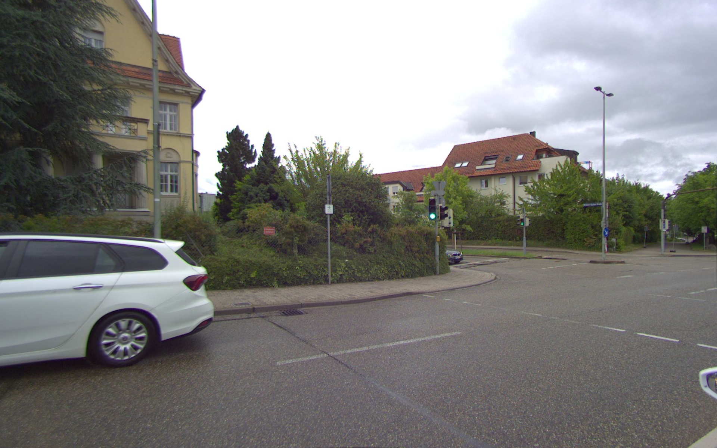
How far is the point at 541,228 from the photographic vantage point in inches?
1472

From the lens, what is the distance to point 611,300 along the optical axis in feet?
27.9

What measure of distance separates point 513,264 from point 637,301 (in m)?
12.4

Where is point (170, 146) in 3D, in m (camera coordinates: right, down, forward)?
(-10.73, -4.32, 20.67)

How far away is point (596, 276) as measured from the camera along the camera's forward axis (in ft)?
44.6

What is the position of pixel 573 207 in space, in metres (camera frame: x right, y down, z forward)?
(20.34, -1.73, 35.18)

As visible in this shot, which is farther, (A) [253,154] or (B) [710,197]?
(B) [710,197]

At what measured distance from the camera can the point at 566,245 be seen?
35429 mm

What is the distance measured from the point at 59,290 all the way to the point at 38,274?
24 centimetres

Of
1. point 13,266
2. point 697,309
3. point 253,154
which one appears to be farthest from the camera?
point 253,154

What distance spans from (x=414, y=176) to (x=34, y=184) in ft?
176

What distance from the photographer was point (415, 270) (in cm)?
1352

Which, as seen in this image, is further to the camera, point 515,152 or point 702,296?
point 515,152

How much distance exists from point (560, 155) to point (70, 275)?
48187mm

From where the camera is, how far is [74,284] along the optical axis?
3946 mm

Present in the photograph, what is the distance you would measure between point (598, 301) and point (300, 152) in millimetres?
13833

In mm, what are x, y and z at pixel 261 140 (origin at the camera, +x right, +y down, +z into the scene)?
(-5477, -4504, 20105)

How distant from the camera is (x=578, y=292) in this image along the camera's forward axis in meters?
9.66

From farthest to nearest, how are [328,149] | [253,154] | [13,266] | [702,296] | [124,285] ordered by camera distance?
1. [253,154]
2. [328,149]
3. [702,296]
4. [13,266]
5. [124,285]

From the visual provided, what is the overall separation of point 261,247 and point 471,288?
628cm

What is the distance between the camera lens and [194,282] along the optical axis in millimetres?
4580

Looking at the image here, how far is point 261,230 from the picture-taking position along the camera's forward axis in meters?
9.80

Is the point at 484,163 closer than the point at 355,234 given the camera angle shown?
No
